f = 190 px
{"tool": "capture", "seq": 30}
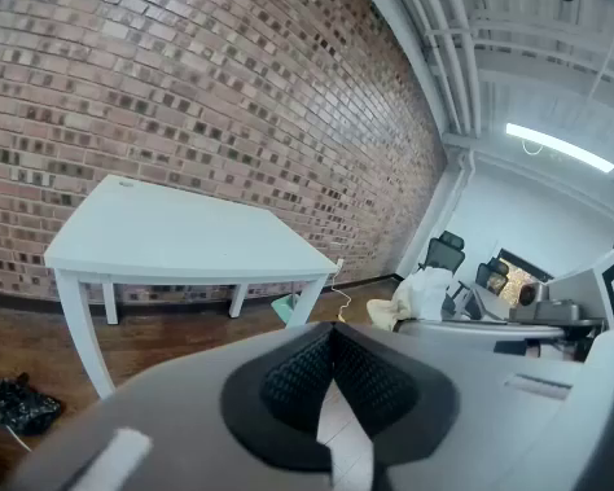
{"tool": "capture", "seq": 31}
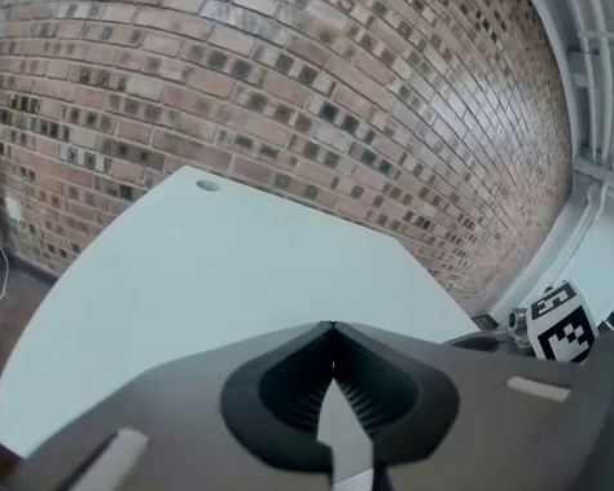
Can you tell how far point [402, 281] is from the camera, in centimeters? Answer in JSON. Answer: {"answer_cm": 47}
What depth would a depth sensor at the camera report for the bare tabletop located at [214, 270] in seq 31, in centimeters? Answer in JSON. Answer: {"answer_cm": 25}
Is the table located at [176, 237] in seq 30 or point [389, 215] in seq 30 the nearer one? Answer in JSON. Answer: {"answer": "table located at [176, 237] in seq 30"}
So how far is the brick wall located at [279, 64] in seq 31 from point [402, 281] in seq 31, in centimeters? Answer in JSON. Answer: {"answer_cm": 65}
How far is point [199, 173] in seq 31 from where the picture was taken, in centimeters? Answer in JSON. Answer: {"answer_cm": 46}
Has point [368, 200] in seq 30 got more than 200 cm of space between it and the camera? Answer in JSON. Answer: {"answer": false}
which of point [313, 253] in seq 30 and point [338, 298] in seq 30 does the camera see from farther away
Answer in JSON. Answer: {"answer": "point [338, 298] in seq 30"}
